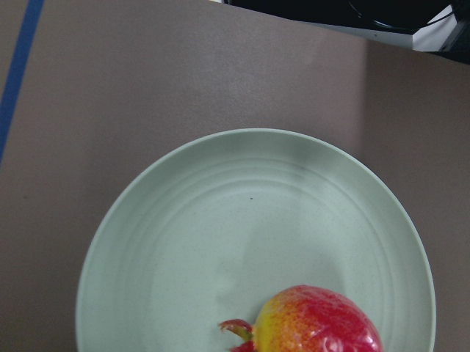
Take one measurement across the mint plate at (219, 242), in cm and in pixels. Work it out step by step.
Actual span: about 21.6 cm
Edges: (92, 240), (421, 240)
Span in the image = 421 - 92 = 329 px
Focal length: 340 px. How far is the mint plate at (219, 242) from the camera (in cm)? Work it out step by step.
Distance = focal length * actual span / span in the image = 340 * 21.6 / 329 = 22.3 cm
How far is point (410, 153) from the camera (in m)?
0.276
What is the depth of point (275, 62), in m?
0.269
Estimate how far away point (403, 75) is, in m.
0.286
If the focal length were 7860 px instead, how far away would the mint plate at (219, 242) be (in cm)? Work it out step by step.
Distance = focal length * actual span / span in the image = 7860 * 21.6 / 329 = 516.0 cm
